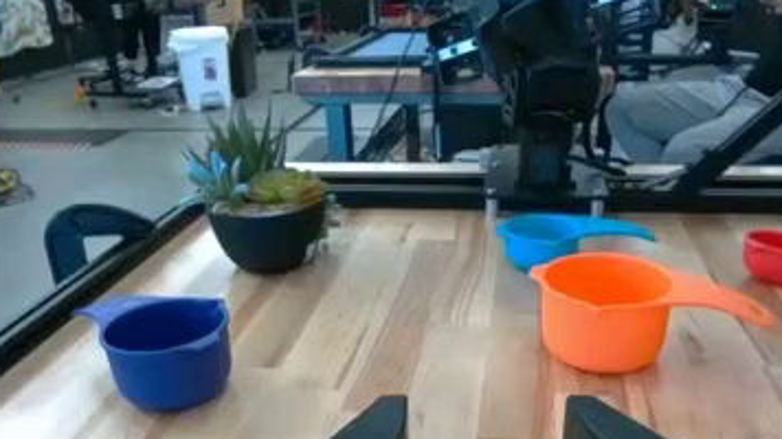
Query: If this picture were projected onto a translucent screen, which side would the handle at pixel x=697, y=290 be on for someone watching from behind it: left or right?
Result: left
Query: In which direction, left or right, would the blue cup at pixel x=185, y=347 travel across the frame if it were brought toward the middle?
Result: right
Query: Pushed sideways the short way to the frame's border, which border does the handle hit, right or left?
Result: right
